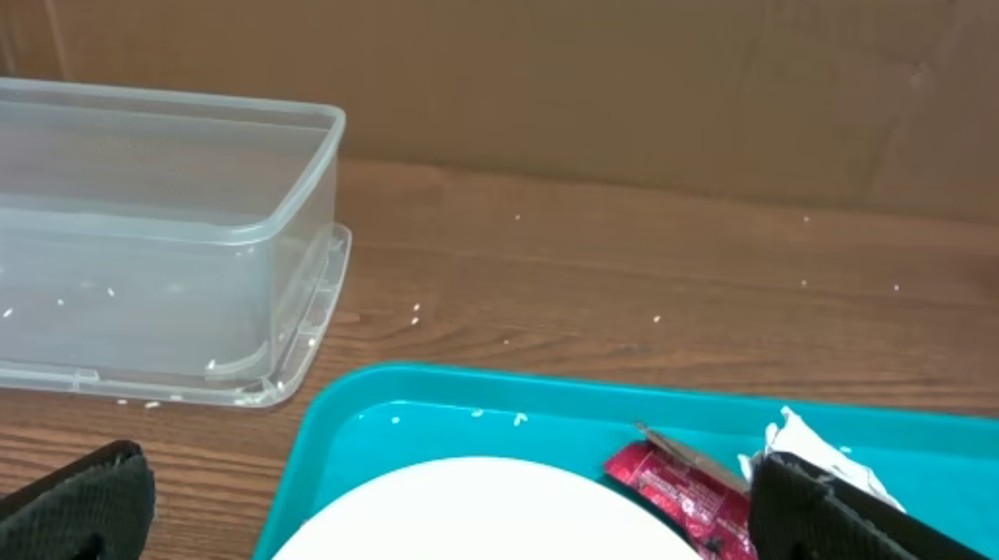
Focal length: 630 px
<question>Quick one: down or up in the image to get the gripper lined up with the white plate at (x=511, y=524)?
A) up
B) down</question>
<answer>B</answer>
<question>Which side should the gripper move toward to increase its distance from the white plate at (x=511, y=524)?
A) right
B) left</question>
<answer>B</answer>
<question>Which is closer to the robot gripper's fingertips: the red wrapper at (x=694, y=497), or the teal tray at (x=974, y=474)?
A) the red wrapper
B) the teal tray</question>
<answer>A</answer>
